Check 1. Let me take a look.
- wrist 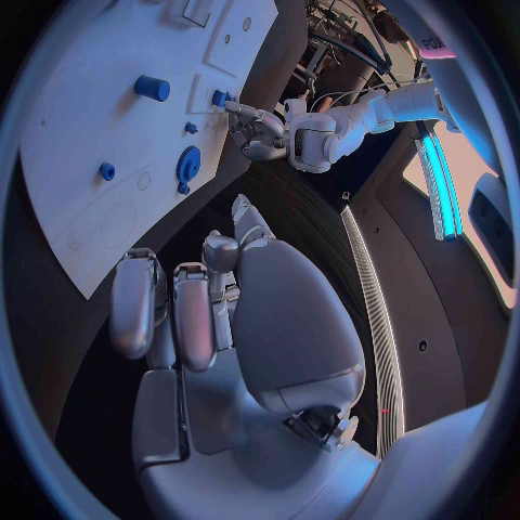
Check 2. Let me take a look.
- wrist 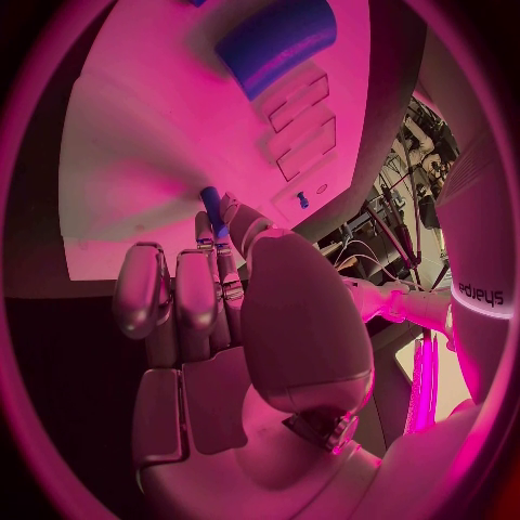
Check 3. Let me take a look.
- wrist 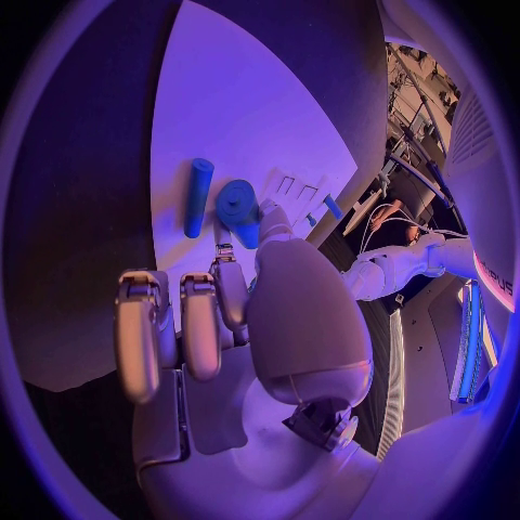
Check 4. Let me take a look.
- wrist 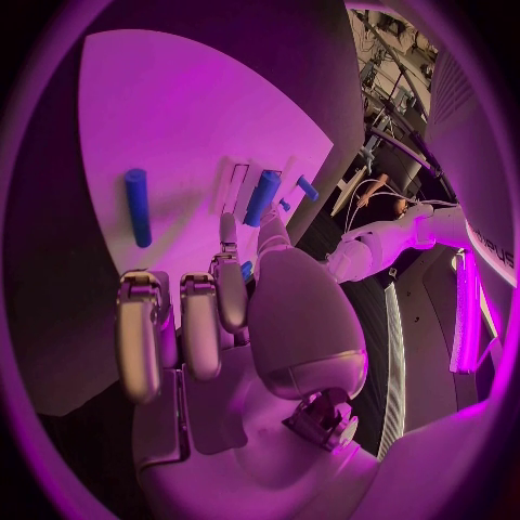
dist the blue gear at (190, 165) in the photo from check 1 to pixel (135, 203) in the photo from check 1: 0.1 meters
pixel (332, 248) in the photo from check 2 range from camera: 1.6 meters
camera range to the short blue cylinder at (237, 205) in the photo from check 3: 0.1 meters
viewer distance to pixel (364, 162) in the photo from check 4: 1.2 meters
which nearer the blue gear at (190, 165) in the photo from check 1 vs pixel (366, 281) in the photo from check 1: the blue gear at (190, 165) in the photo from check 1
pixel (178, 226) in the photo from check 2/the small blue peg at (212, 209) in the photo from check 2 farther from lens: pixel (178, 226) in the photo from check 2
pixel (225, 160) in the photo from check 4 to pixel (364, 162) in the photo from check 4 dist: 1.8 meters
